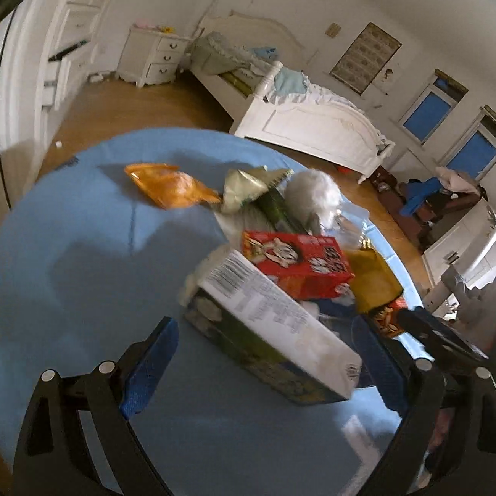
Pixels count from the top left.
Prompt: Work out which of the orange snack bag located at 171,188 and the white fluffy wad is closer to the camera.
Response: That's the orange snack bag.

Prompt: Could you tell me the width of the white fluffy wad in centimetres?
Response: It measures about 6.1 cm.

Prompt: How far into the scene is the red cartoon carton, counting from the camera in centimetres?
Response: Roughly 18.1 cm.

